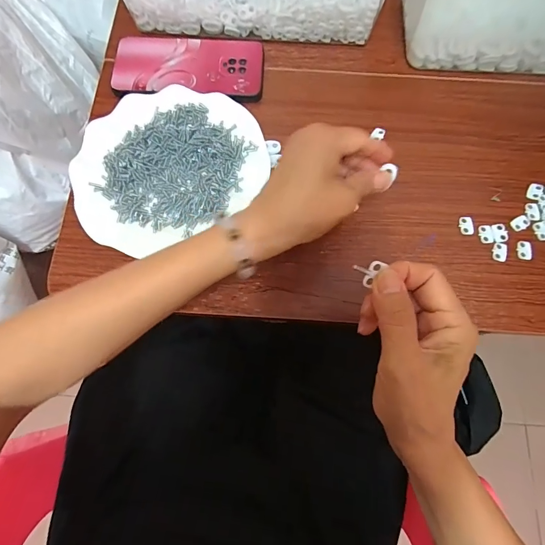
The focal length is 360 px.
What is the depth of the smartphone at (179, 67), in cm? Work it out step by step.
Opposite edges: (114, 63), (263, 71)
Physical size parallel to the image plane ≈ 16.6 cm
Apparent size = √((263 − 114)² + (71 − 63)²) = 149 px
Depth = focal length × physical size ÷ apparent size = 360 × 16.6 ÷ 149 = 40.1 cm
